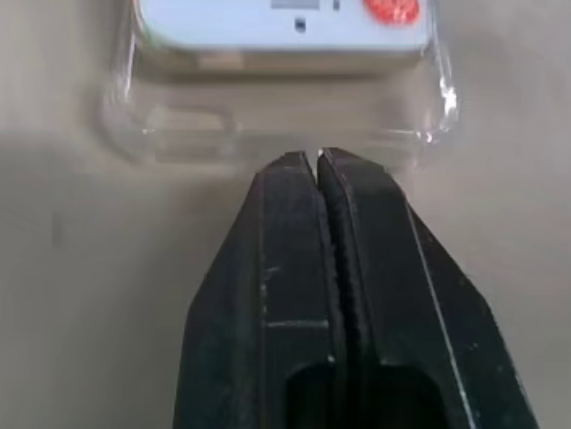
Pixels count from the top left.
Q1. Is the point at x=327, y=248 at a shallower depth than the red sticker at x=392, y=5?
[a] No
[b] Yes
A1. b

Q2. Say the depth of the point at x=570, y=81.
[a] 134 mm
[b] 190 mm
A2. a

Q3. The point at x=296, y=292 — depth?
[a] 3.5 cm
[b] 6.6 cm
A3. b

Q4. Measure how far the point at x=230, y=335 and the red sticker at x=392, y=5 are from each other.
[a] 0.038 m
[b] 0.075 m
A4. b

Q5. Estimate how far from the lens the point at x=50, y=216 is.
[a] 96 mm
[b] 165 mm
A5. a

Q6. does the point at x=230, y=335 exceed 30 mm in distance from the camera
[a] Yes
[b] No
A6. a

